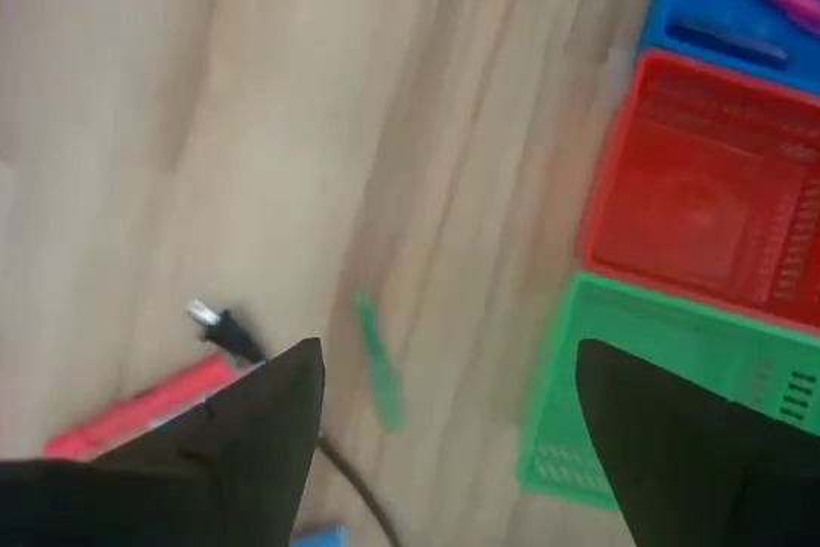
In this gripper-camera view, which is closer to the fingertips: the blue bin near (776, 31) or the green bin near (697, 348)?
The green bin

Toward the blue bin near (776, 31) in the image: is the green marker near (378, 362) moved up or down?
Up

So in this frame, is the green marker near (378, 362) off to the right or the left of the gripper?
Left

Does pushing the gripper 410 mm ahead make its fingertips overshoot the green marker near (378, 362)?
Yes

